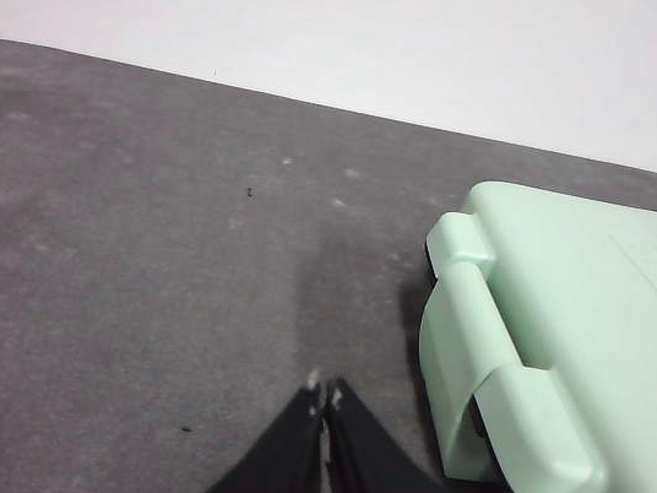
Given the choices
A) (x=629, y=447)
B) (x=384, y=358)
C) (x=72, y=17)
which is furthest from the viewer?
(x=72, y=17)

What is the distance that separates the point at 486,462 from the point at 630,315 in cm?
9.0

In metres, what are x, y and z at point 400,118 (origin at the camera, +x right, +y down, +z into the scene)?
(0.092, -0.164, 0.719)

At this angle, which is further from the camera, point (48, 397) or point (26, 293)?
point (26, 293)

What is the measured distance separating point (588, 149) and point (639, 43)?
136 mm

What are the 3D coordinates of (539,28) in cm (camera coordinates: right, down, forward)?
(24.7, -25.5, 66.6)

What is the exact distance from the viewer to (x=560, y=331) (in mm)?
224

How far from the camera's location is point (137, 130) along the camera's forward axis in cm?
51.3

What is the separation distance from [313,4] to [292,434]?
2.079 feet

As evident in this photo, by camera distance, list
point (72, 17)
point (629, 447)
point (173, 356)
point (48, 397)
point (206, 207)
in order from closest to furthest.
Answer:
point (629, 447), point (48, 397), point (173, 356), point (206, 207), point (72, 17)

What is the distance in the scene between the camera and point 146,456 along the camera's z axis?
233mm

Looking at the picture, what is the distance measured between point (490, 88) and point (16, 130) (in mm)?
527

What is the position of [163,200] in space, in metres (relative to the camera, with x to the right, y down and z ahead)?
(-0.123, -0.034, 0.415)

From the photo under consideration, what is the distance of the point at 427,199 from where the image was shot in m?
0.525

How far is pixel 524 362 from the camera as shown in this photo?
0.229m

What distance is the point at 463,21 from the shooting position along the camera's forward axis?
0.660m

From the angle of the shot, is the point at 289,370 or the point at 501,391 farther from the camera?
the point at 289,370

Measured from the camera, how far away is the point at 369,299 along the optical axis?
366 mm

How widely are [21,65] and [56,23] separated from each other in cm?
9.0

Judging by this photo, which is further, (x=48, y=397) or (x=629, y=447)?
(x=48, y=397)

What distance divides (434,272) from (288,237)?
0.145 m

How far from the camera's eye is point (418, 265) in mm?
418

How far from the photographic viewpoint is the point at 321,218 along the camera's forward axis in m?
0.446
